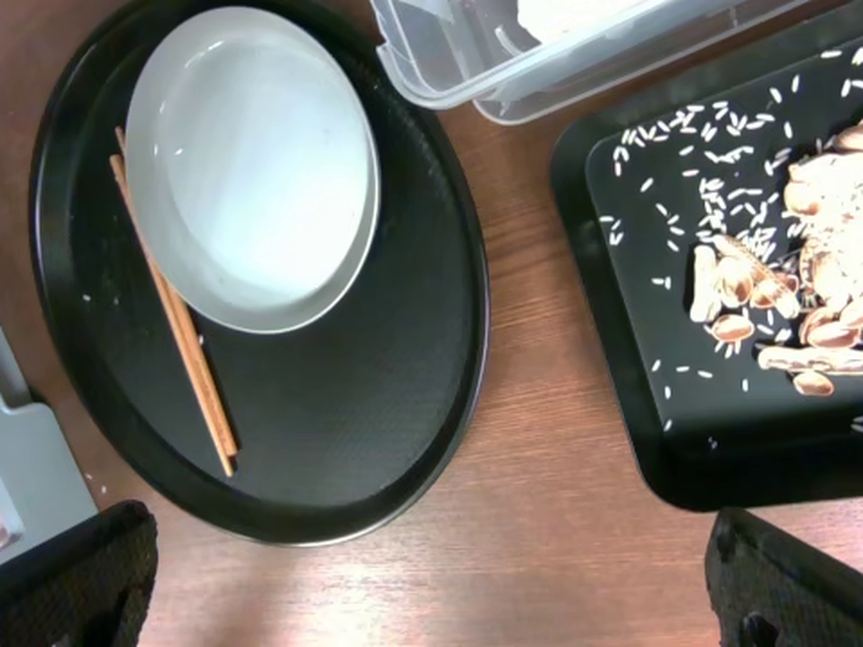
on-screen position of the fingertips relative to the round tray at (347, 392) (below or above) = below
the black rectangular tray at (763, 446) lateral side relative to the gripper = right
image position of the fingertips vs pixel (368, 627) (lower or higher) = higher
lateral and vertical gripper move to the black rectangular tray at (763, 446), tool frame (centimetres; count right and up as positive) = 16.3, -10.2
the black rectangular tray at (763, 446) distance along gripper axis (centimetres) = 16.2
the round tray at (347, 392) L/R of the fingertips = left
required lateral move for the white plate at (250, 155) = left
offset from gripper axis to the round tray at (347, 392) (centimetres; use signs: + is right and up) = -5.3, -12.6
